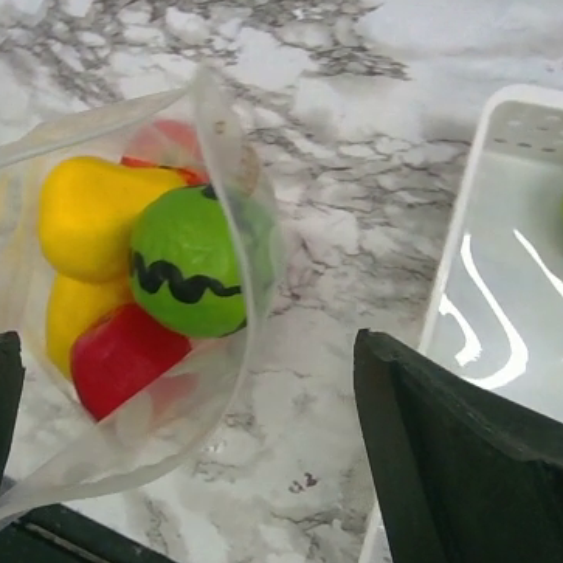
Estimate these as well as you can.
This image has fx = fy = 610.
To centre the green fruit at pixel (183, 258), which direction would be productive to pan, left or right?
left
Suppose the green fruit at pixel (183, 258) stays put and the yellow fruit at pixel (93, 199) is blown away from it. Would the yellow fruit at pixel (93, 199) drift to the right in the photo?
no
